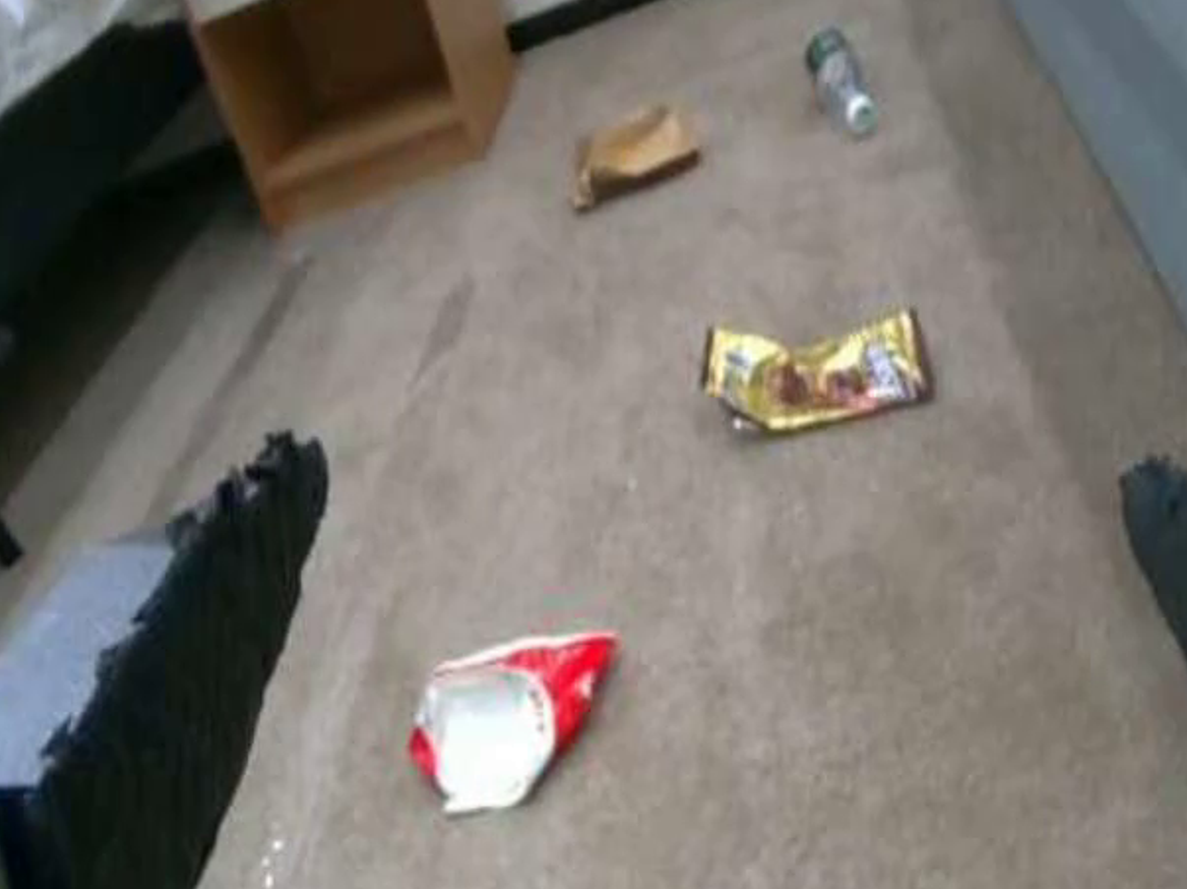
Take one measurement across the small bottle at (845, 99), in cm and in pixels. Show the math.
Real size ~ 14.4 cm
Edge pixels: (817, 32), (861, 137)
Apparent size = sqrt((861 - 817)**2 + (137 - 32)**2) = 114 px
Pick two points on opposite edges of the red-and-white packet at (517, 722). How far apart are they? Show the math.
Real size ~ 14.0 cm
Edge pixels: (409, 752), (590, 702)
Apparent size = sqrt((590 - 409)**2 + (752 - 702)**2) = 188 px
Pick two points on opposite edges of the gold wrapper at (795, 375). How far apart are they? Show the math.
Real size ~ 19.7 cm
Edge pixels: (703, 385), (928, 362)
Apparent size = sqrt((928 - 703)**2 + (385 - 362)**2) = 226 px
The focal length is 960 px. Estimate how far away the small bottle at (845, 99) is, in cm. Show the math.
Distance from the camera = focal length * real size / apparent size = 960 * 14.4 / 114 = 121.3 cm
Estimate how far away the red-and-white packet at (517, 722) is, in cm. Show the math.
Distance from the camera = focal length * real size / apparent size = 960 * 14.0 / 188 = 71.5 cm
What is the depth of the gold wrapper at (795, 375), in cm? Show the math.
Distance from the camera = focal length * real size / apparent size = 960 * 19.7 / 226 = 83.7 cm
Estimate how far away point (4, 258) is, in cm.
119.3
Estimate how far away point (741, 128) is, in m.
1.315
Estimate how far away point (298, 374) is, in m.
1.252
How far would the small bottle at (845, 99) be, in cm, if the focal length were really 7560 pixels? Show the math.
Distance from the camera = focal length * real size / apparent size = 7560 * 14.4 / 114 = 954.9 cm
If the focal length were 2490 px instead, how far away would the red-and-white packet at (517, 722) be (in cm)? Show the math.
Distance from the camera = focal length * real size / apparent size = 2490 * 14.0 / 188 = 185.4 cm
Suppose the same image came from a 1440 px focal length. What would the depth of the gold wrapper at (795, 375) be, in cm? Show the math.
Distance from the camera = focal length * real size / apparent size = 1440 * 19.7 / 226 = 125.5 cm
